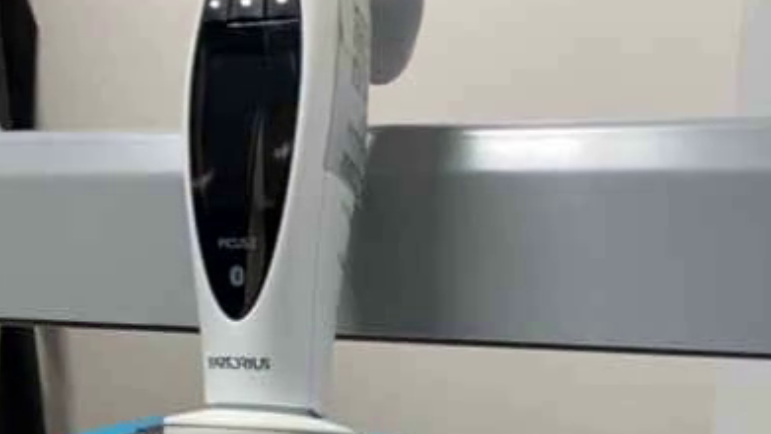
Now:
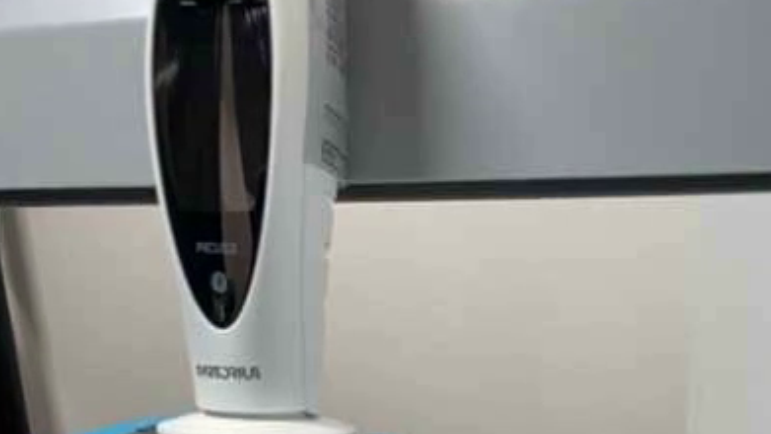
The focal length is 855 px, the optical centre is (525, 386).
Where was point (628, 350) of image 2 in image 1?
[643, 415]
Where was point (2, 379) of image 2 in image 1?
[27, 420]
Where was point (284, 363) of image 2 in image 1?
moved
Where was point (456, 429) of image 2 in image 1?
out of view
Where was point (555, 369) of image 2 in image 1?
[570, 432]
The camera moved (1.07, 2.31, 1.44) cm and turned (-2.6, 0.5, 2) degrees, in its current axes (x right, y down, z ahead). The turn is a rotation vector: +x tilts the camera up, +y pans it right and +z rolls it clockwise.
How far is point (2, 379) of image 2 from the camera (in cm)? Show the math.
In image 1: (27, 420)
Lens distortion: too large to triangulate
Depth by eye: about 101.7 cm
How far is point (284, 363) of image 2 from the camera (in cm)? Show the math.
In image 1: it moved, so can't triangulate
Depth by eye: about 11.9 cm
